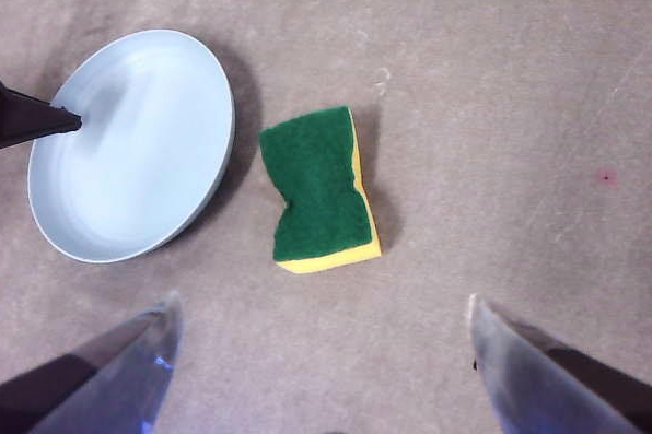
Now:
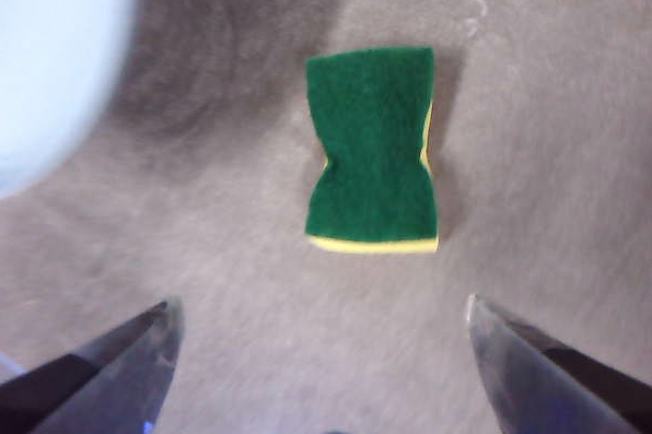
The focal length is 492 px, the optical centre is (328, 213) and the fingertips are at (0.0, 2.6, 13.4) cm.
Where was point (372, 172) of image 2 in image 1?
[316, 202]
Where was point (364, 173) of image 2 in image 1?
[311, 204]
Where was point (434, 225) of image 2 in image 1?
[369, 231]
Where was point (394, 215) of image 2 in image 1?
[336, 230]
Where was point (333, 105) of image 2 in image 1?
[281, 161]
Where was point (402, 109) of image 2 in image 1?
[332, 153]
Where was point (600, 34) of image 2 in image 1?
[474, 73]
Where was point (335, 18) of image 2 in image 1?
[281, 102]
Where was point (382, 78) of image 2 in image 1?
[313, 133]
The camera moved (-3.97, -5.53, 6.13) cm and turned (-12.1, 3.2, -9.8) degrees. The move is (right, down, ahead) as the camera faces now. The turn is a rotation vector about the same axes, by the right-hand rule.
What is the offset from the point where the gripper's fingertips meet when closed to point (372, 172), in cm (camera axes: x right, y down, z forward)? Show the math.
In image 1: (316, 202)
Lens distortion: small
Without the rotation = (316, 202) rotated by (12.1, -3.2, 9.8) degrees = (299, 92)
Disparity in y = 92 − 172 = -80 px
Pixels from centre = 92 − 213 = -121 px
Depth = (focal length × move down − pixels from centre × move ahead) ÷ disparity = (492 × (-5.53) − (-121) × 6.13) ÷ (-80) = (-2720.76 − (-741.73)) ÷ (-80) = -1979.03 ÷ (-80) = 24.7 cm
Right of the camera = (x − centre x) × depth ÷ focal length = (372 − 328) × 24.7 ÷ 492 = 2.2 cm
Down from the camera = (y − centre y) × depth ÷ focal length = (172 − 213) × 24.7 ÷ 492 = -2.1 cm
From the fingertips = (right, down, depth) − fingertips = (2.2, -2.1, 24.7) − (0.0, 2.6, 13.4) = (2.2, -4.7, 11.3) cm
Between the fingers? no
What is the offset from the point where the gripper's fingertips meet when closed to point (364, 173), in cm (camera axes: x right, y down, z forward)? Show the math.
In image 1: (311, 204)
Lens distortion: small
Without the rotation = (311, 204) rotated by (12.1, -3.2, 9.8) degrees = (294, 93)
Disparity in y = 93 − 173 = -80 px
Pixels from centre = 93 − 213 = -120 px
Depth = (focal length × move down − pixels from centre × move ahead) ÷ disparity = (492 × (-5.53) − (-120) × 6.13) ÷ (-80) = (-2720.76 − (-735.6)) ÷ (-80) = -1985.16 ÷ (-80) = 24.8 cm
Right of the camera = (x − centre x) × depth ÷ focal length = (364 − 328) × 24.8 ÷ 492 = 1.8 cm
Down from the camera = (y − centre y) × depth ÷ focal length = (173 − 213) × 24.8 ÷ 492 = -2.0 cm
From the fingertips = (right, down, depth) − fingertips = (1.8, -2.0, 24.8) − (0.0, 2.6, 13.4) = (1.8, -4.6, 11.4) cm
Between the fingers? no
